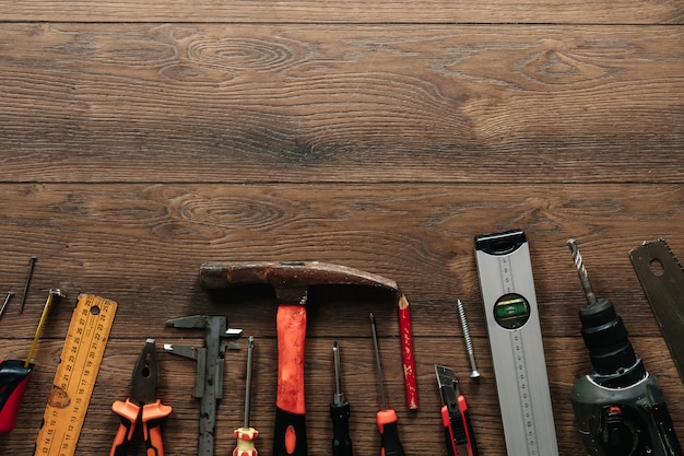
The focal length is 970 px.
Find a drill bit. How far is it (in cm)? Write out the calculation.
Pixel: (581, 272)
Edges: (570, 240), (593, 304)
Size in pixels = √((593 − 570)² + (304 − 240)²) = 68 px
Physical size ≈ 7.2 cm
Depth = focal length × physical size ÷ size in pixels = 970 × 7.2 ÷ 68 = 102.7 cm
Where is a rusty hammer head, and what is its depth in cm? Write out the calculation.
Pixel: (287, 277)
Edges: (200, 275), (397, 285)
Size in pixels = √((397 − 200)² + (285 − 275)²) = 197 px
Physical size ≈ 20.6 cm
Depth = focal length × physical size ÷ size in pixels = 970 × 20.6 ÷ 197 = 101.4 cm
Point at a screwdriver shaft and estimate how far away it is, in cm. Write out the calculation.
Pixel: (378, 360)
Edges: (370, 313), (385, 409)
Size in pixels = √((385 − 370)² + (409 − 313)²) = 97 px
Physical size ≈ 10.3 cm
Depth = focal length × physical size ÷ size in pixels = 970 × 10.3 ÷ 97 = 103.0 cm
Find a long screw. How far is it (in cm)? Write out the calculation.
Pixel: (468, 340)
Edges: (458, 300), (475, 377)
Size in pixels = √((475 − 458)² + (377 − 300)²) = 79 px
Physical size ≈ 8.5 cm
Depth = focal length × physical size ÷ size in pixels = 970 × 8.5 ÷ 79 = 104.4 cm
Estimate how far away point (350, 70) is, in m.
1.076
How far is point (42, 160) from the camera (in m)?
1.065
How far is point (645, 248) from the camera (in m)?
1.055
